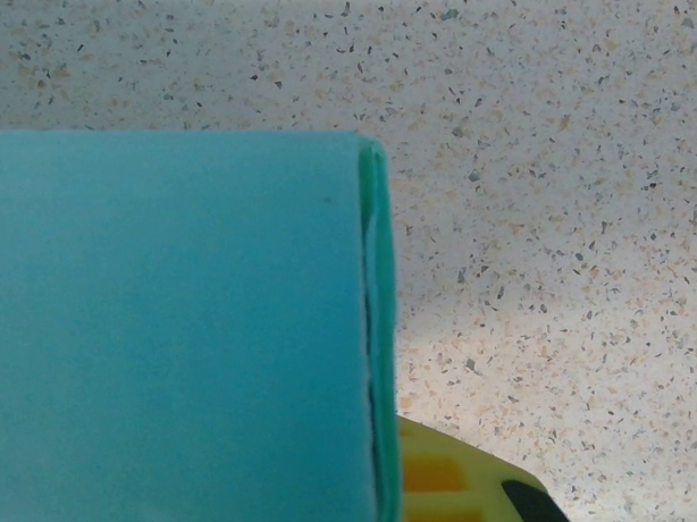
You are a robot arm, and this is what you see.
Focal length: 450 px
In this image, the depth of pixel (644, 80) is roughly 18 centimetres.
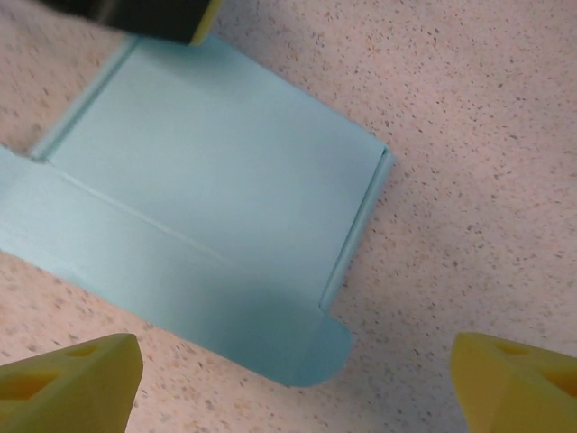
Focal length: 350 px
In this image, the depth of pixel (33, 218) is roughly 15 centimetres.
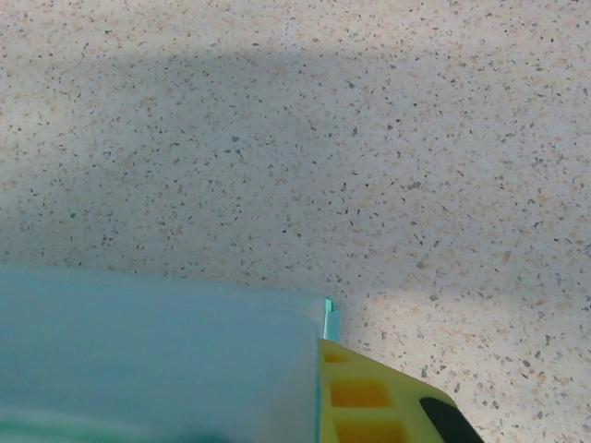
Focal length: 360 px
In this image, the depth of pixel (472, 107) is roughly 21 centimetres.
